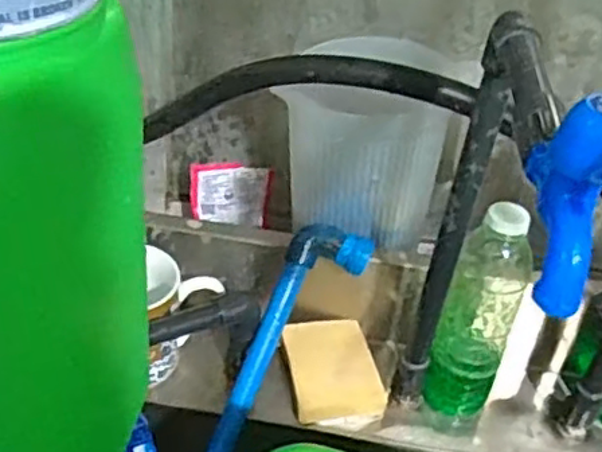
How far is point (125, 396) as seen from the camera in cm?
48.3

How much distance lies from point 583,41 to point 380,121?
21.3 centimetres

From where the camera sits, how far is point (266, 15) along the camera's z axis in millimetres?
726

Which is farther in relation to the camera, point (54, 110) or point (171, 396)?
point (171, 396)

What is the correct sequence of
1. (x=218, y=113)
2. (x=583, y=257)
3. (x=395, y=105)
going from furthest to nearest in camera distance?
(x=218, y=113), (x=395, y=105), (x=583, y=257)

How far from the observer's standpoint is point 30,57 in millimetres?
323

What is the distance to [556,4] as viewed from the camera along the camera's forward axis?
0.688m

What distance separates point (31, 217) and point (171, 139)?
479 millimetres

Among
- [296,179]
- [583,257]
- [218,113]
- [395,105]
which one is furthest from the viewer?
[218,113]

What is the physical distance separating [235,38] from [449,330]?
33.9 centimetres

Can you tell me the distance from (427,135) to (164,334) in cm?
27.3

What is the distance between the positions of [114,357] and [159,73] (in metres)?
0.395

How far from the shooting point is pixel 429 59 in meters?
0.678

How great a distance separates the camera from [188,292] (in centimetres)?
67.0

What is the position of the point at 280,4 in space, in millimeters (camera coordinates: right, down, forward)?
(-19, -205, 719)

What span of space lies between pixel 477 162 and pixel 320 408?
257 millimetres

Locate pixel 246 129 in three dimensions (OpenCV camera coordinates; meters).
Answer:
(-0.056, -0.099, 0.799)

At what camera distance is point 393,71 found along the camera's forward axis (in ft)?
2.018

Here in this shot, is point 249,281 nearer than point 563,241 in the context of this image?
No

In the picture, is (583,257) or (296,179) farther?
(296,179)

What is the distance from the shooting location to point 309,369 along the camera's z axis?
678mm

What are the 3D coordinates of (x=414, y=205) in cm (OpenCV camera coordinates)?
(10.2, -1.9, 70.2)

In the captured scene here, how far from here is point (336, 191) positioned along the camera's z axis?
2.220 feet
